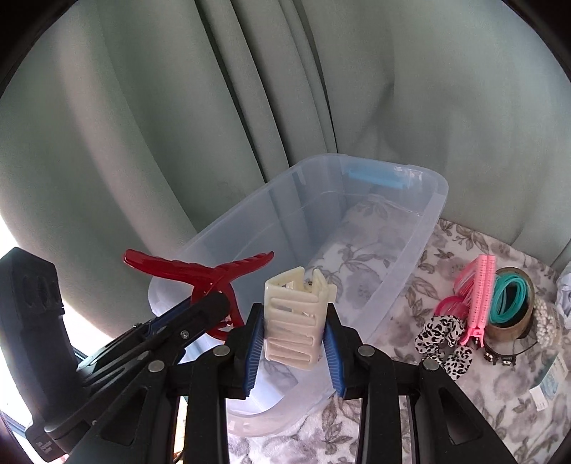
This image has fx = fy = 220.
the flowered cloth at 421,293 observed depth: 27.7 centimeters
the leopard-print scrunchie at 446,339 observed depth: 20.7 centimeters
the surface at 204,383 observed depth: 5.7 centimeters
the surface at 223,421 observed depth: 4.5 centimeters
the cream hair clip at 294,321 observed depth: 10.3 centimeters
